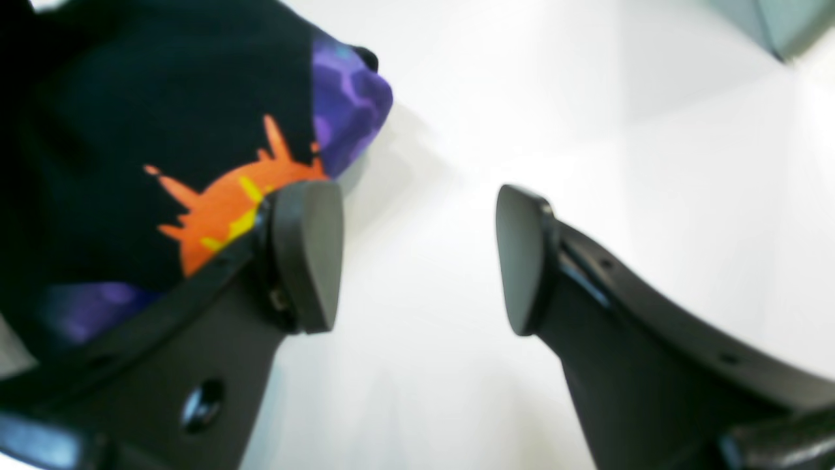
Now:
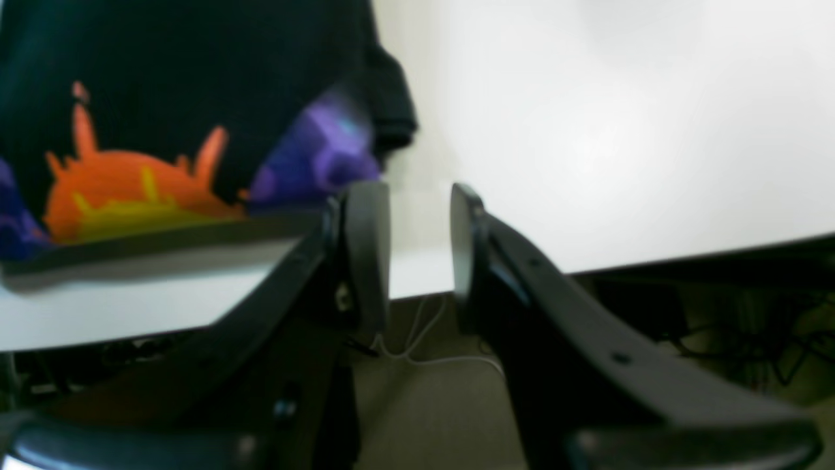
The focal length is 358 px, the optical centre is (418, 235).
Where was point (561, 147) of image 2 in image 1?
out of view
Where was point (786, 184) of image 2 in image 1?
out of view
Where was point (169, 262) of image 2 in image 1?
out of view
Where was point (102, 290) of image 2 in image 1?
out of view
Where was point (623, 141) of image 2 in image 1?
out of view
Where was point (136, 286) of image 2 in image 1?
out of view
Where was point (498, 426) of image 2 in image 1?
out of view
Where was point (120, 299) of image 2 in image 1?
out of view
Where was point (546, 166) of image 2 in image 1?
out of view
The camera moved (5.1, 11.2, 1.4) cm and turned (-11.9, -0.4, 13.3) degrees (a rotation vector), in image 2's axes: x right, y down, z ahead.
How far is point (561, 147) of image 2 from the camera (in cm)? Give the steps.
Same point in image 1: out of view, so can't triangulate
Estimated depth ~ 18.3 cm
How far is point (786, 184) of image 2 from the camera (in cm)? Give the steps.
Same point in image 1: out of view, so can't triangulate
Estimated depth ~ 18.1 cm
